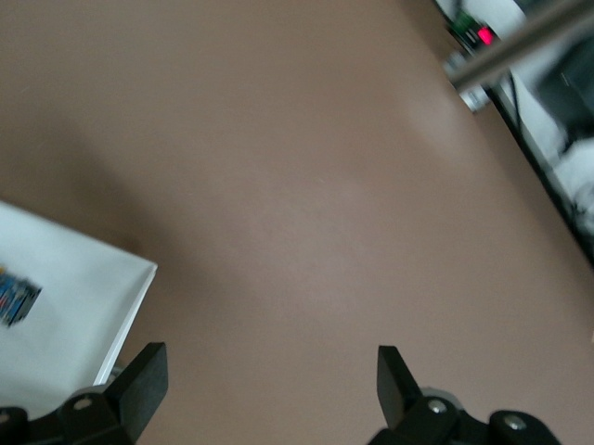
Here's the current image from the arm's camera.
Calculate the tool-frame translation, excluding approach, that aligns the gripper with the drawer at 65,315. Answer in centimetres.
left 22 centimetres / down 5 centimetres
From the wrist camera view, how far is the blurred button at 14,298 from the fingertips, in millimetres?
295 millimetres
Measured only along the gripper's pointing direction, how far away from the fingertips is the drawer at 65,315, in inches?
7 inches
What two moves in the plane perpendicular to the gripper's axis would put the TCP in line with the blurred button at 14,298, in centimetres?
left 25 centimetres / down 3 centimetres
